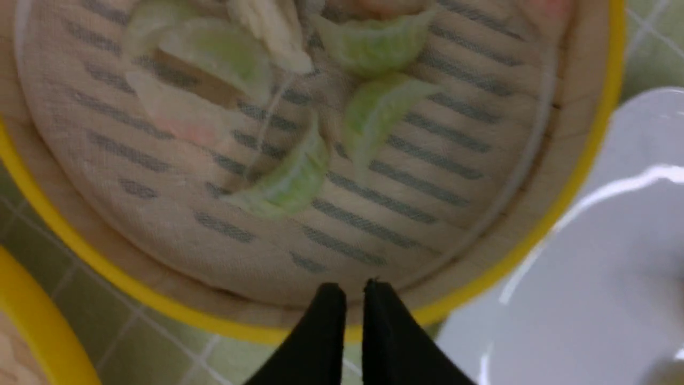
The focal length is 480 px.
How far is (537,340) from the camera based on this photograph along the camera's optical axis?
0.241 meters

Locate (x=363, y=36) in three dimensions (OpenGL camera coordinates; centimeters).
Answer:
(0.8, 7.0, -20.8)

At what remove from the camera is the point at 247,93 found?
208mm

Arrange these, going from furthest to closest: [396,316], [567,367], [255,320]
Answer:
[567,367]
[255,320]
[396,316]

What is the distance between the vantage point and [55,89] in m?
0.201

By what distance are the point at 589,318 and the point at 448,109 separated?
13.0 centimetres

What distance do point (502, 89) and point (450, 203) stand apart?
0.180 ft

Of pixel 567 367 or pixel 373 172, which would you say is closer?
pixel 373 172

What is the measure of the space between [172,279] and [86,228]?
0.120 ft

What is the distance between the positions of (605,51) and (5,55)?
23.6cm

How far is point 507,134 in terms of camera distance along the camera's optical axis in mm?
209

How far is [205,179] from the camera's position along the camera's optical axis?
0.209 metres

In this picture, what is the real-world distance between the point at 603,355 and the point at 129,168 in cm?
24.0

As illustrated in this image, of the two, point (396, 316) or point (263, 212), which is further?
point (263, 212)

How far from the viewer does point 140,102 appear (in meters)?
0.208

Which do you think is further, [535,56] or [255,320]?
[535,56]

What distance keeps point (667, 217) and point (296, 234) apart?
7.37 inches

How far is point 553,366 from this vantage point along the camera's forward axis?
0.791 ft

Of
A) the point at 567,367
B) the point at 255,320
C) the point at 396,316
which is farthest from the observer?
the point at 567,367

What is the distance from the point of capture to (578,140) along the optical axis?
7.64 inches

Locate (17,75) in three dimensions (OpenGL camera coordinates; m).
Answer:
(-0.128, 0.048, -0.189)

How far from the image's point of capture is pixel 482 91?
210 millimetres

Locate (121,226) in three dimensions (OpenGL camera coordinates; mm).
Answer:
(-88, -11, -191)
